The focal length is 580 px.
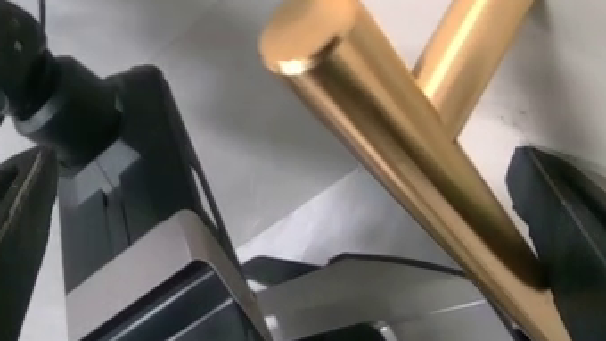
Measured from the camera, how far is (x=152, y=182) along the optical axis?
45.5 cm

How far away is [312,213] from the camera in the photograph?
1018 millimetres

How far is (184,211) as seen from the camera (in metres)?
0.428

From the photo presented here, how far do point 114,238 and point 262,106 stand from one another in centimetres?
42.0

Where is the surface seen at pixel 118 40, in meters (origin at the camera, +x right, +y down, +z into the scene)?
(-0.226, -0.158, 0.686)

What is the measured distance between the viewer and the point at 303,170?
0.955 meters

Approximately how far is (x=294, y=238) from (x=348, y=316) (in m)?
0.432

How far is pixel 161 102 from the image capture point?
49.1cm

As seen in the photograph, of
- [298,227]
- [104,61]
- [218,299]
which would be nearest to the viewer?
[218,299]

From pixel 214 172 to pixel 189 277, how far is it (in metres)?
0.504

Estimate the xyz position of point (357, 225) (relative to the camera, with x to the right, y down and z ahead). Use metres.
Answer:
(0.085, 0.091, 0.965)

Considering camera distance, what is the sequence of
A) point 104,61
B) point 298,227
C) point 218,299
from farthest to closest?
point 298,227, point 104,61, point 218,299

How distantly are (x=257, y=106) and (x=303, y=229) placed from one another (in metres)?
0.280

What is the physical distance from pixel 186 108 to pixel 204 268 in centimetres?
43.4

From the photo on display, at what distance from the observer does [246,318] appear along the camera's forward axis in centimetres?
39.2

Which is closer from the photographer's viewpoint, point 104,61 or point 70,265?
point 70,265

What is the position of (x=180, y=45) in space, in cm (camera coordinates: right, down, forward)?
(-15.5, -15.7, 71.7)

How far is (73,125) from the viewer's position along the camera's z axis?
45.4 centimetres

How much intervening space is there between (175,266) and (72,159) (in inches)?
6.08

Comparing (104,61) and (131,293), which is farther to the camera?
(104,61)

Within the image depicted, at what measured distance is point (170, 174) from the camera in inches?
17.89

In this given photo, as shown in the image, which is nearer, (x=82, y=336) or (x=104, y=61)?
(x=82, y=336)

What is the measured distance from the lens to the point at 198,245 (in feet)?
1.323
